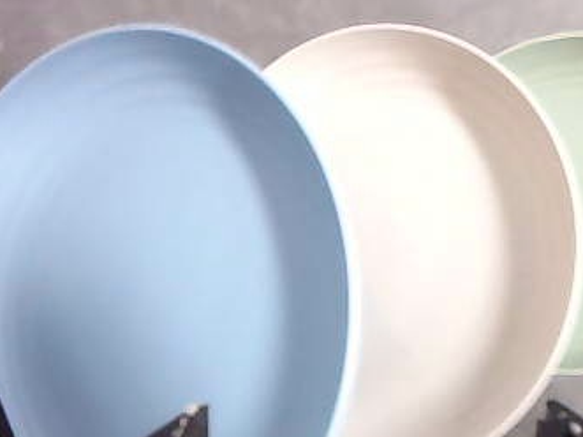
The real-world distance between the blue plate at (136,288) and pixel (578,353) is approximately 25 cm.
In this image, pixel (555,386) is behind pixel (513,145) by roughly 17 cm.
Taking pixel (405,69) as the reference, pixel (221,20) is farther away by 23 cm.
